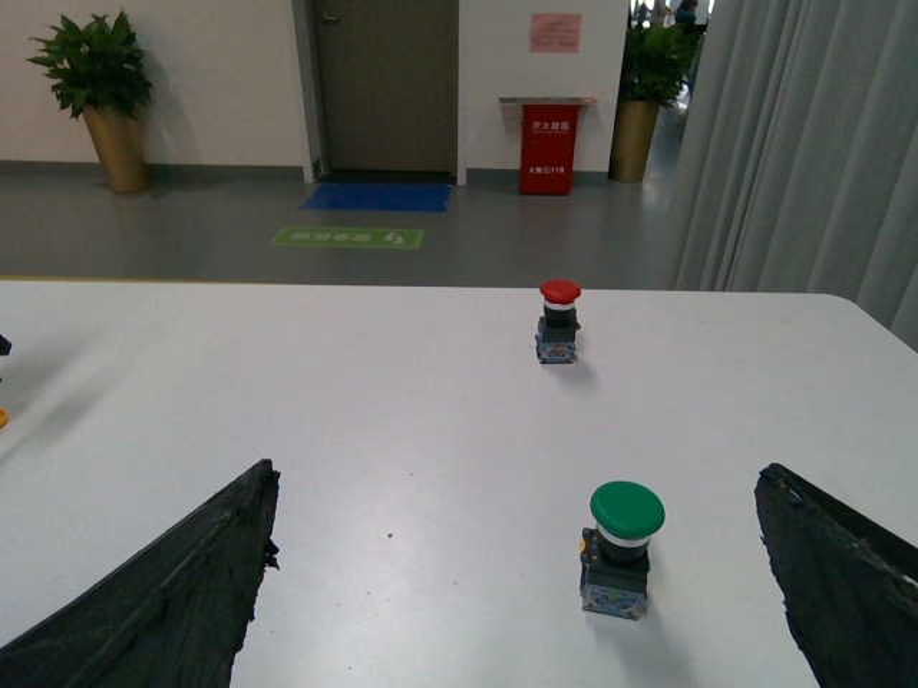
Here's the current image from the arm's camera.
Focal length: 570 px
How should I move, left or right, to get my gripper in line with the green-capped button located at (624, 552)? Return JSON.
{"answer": "right"}
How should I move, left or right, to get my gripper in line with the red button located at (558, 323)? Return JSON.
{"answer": "right"}
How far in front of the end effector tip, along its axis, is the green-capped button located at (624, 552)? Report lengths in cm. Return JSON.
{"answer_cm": 12.5}
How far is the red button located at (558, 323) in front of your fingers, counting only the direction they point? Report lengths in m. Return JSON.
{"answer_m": 0.399}
